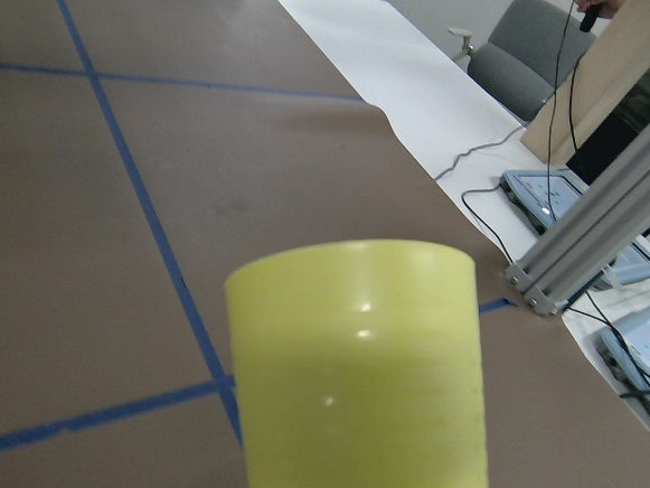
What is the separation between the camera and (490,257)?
623 millimetres

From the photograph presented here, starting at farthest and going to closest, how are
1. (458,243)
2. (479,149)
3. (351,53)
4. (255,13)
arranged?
1. (351,53)
2. (479,149)
3. (255,13)
4. (458,243)

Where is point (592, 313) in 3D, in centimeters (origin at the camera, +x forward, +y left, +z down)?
(82.2, -42.5, 11.1)

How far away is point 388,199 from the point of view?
629 millimetres

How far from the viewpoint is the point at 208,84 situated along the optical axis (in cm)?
65.3

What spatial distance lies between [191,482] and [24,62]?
466mm

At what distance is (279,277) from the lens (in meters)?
0.11

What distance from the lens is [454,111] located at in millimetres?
1221

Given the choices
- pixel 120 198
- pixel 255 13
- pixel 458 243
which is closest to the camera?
pixel 120 198

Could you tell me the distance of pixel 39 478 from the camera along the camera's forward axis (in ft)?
0.92

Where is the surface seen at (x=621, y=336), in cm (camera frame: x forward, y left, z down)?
(75.5, -43.3, 13.5)

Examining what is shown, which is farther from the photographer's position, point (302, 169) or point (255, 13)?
point (255, 13)

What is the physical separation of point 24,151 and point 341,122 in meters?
0.41

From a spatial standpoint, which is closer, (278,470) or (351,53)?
(278,470)

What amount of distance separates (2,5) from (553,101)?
3.487 ft

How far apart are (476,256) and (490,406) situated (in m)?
0.21

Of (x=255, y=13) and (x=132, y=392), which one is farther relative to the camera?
(x=255, y=13)

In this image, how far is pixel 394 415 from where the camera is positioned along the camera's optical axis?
10.4 cm

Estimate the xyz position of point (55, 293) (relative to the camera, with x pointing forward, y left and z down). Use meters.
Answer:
(0.365, 0.191, 0.035)

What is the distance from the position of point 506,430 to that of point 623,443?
0.457ft

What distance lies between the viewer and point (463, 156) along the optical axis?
41.79 inches

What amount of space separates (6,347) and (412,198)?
0.47m

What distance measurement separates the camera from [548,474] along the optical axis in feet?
1.40
